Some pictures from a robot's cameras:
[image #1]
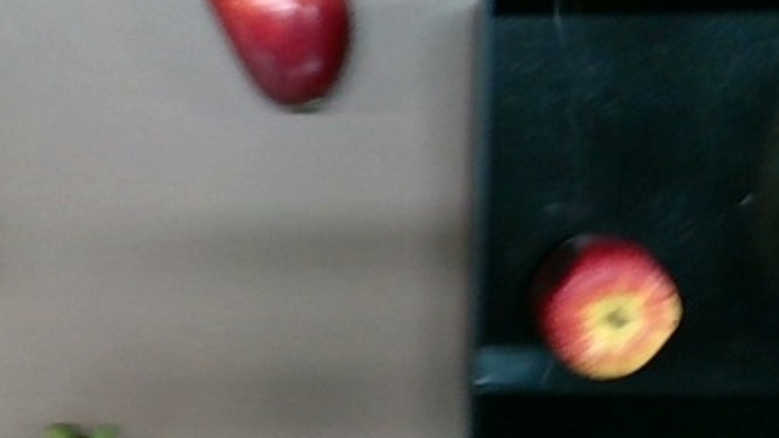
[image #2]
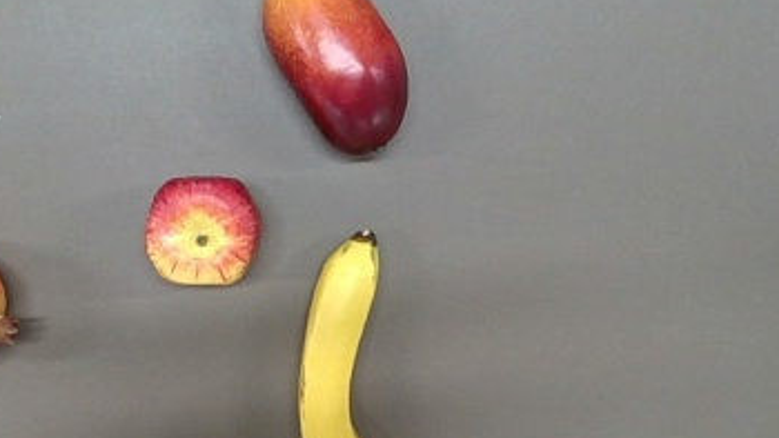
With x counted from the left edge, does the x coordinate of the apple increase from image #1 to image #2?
no
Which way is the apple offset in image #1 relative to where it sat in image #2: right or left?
right
